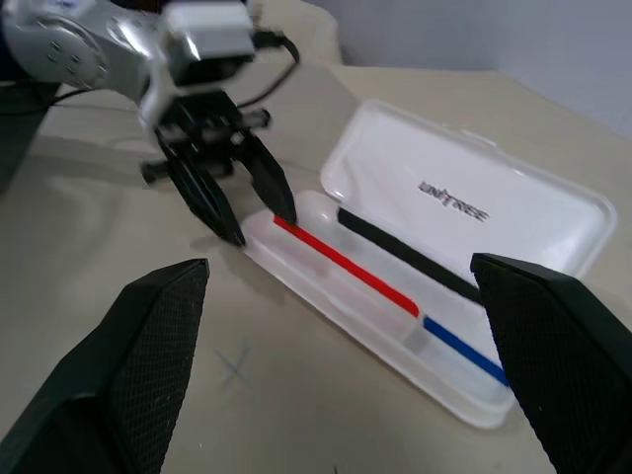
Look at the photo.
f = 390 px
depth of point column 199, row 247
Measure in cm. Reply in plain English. Point column 199, row 247 appears at a camera distance of 29.2 centimeters.
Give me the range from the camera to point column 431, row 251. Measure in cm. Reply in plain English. Point column 431, row 251 sits 30.0 centimeters from the camera.
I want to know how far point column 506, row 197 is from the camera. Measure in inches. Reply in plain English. Point column 506, row 197 sits 11.2 inches from the camera.
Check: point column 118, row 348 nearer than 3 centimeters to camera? No
